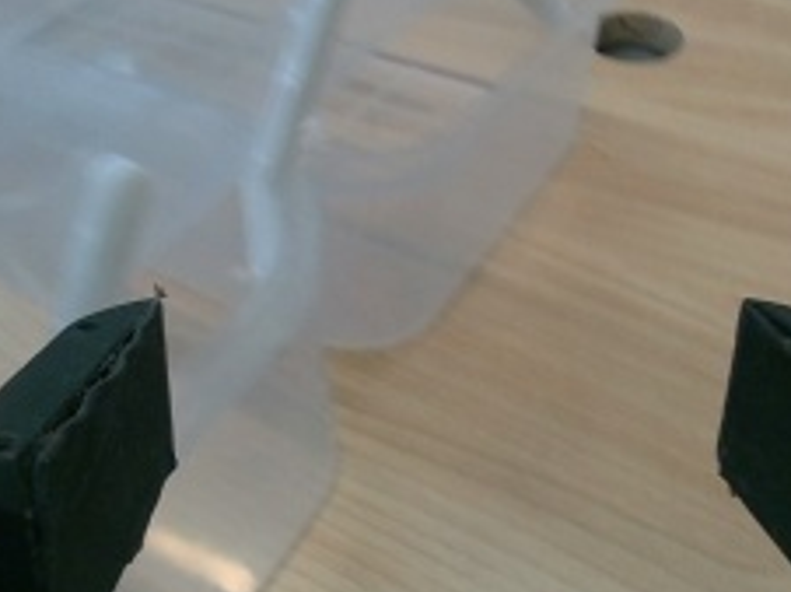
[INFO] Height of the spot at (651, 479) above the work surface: 0.000 m
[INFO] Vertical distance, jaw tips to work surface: 0.125 m
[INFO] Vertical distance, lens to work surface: 0.213 m
